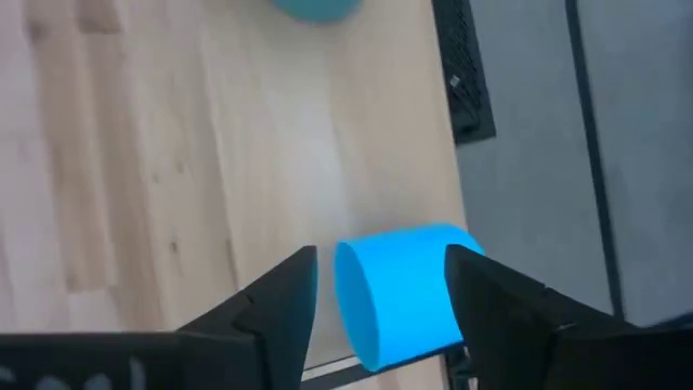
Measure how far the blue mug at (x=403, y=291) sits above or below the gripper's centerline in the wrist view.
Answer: Shift 2.7 in down to line up.
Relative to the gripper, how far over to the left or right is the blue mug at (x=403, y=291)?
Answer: Should be 0.8 in right.
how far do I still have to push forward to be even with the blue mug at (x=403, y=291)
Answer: Close to 3.0 in.
